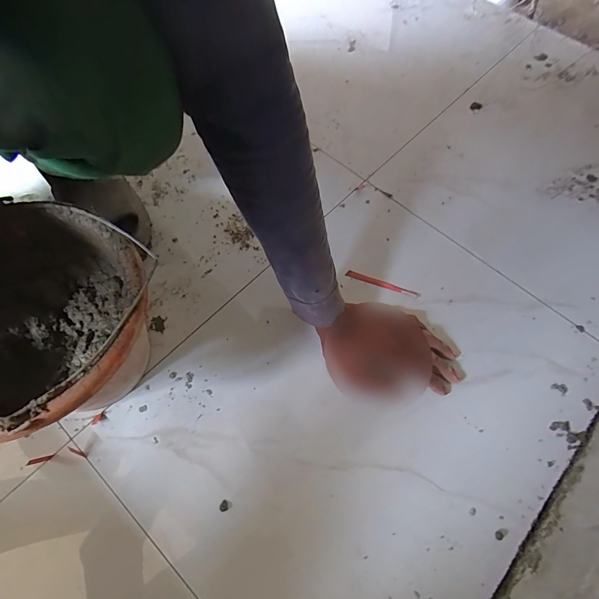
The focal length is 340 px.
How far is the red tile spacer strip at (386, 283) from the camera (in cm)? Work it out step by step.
Opposite edges: (346, 272), (419, 296)
True size ≈ 11.6 cm
Size in the image = sqrt((419 - 346)^2 + (296 - 272)^2) = 77 px
Distance from the camera = focal length * true size / size in the image = 340 * 11.6 / 77 = 51.2 cm
